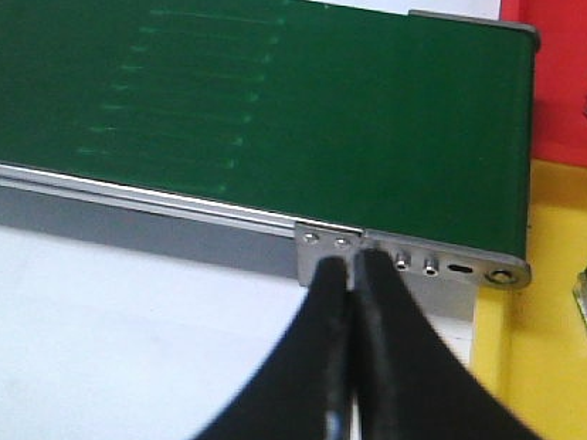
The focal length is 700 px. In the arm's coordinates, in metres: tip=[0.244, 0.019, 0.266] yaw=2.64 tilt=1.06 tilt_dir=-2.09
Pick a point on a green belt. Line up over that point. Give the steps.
Green belt: at (214, 98)
Spot straight below the gripper: below the image
Gap right in the image ≈ -0.075 m
Gap up in the image ≈ 0.202 m
Image right, in the arm's axes = (cos(yaw), sin(yaw)) = (cos(2.64), sin(2.64)) = (-0.877, 0.481)
Image up, in the arm's axes = (-sin(yaw), cos(yaw)) = (-0.481, -0.877)
Move = gap right × image right + gap up × image up = -0.075 × (-0.877, 0.481) + 0.202 × (-0.481, -0.877) = (-0.031, -0.213) m
New position = tip + move = (0.244, 0.019) + (-0.031, -0.213) = (0.213, -0.194) m
Distance to move = √((-0.031)² + (-0.213)²) = 0.215 m
Lined up before moving (within 0.02 m)? 0.215 ≥ 0.02, so no
